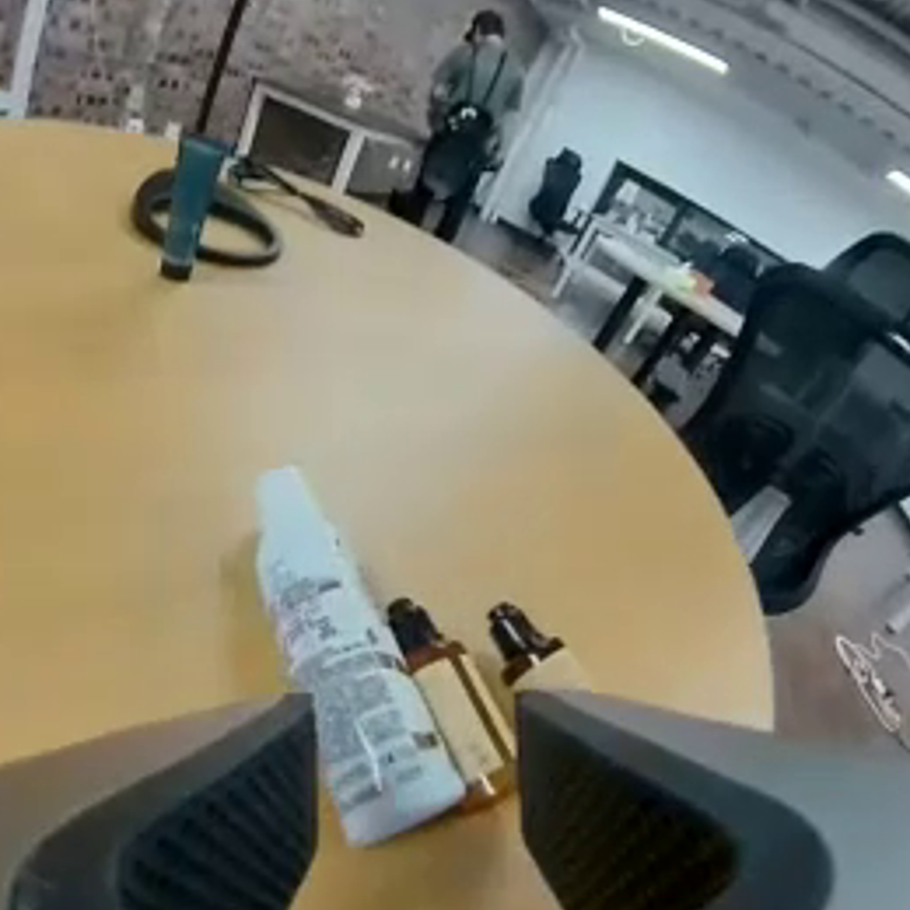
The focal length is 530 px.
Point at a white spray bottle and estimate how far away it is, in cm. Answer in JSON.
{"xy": [344, 684], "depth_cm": 15.6}
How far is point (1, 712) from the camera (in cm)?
13.0
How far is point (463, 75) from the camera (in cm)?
264.6
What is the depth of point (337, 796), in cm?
13.7
